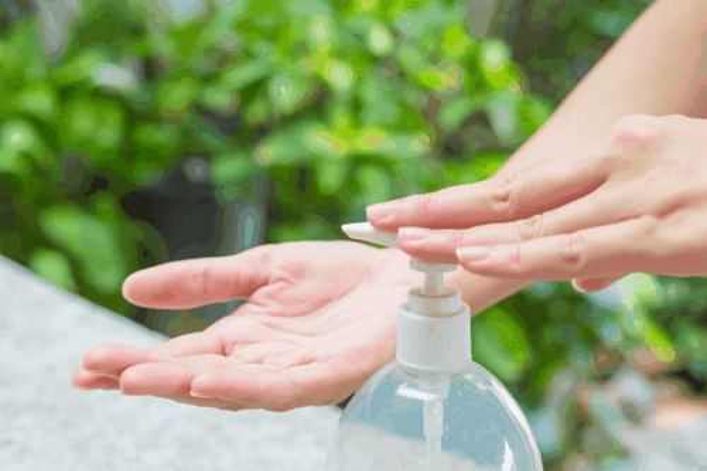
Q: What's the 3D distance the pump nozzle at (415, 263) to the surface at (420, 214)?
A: 1.9 centimeters.
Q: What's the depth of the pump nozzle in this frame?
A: 36.9 centimeters.
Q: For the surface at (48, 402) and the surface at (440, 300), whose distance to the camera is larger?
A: The surface at (48, 402).
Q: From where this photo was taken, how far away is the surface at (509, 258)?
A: 35.0 centimeters.
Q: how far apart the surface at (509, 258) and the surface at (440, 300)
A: 3.6 centimeters.
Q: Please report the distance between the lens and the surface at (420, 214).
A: 37.2 centimeters.
